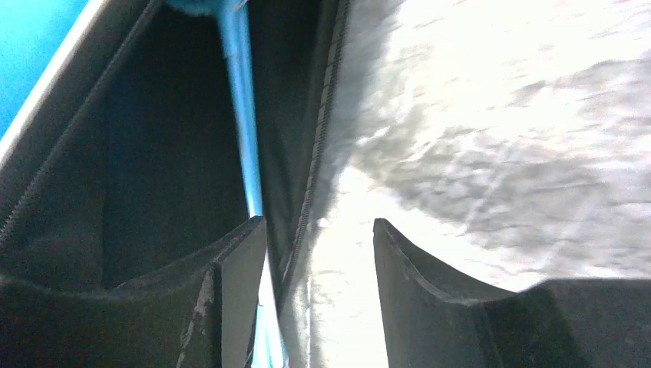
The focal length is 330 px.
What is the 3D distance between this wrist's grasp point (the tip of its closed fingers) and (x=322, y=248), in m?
0.06

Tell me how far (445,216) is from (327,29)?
10.8cm

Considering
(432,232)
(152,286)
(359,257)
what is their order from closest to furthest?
(152,286)
(432,232)
(359,257)

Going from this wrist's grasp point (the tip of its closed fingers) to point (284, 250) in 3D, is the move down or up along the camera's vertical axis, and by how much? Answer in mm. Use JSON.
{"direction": "down", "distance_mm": 24}

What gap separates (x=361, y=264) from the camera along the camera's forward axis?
0.19 metres

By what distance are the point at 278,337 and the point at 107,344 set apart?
0.632ft

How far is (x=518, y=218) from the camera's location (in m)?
0.14

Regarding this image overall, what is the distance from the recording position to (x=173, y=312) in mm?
63

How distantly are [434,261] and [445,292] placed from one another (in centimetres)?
2.6

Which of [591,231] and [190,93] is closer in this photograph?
[591,231]

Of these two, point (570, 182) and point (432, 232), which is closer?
point (570, 182)

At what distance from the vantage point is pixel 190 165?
0.22 metres

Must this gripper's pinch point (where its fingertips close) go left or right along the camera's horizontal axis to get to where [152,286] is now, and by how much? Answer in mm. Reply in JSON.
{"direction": "left", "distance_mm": 33}

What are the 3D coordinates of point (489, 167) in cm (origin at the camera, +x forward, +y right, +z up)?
(14.4, 6.9, 0.7)

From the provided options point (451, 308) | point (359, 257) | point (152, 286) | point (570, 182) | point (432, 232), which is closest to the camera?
point (451, 308)

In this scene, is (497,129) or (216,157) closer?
(497,129)

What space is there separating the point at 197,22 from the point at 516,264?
0.20 meters

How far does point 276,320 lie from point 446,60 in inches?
7.43

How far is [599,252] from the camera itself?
0.13m

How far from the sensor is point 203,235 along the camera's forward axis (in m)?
0.23

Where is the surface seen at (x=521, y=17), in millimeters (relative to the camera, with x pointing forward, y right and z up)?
(126, 73, 63)

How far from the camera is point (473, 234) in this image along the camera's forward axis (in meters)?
0.15

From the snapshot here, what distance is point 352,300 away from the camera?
201mm

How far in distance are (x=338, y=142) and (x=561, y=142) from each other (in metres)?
0.10

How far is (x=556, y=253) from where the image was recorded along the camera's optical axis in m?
0.14

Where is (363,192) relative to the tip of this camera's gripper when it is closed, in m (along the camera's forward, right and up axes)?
(0.030, 0.023, 0.013)

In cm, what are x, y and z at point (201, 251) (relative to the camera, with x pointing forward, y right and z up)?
(10.1, -3.9, -2.1)
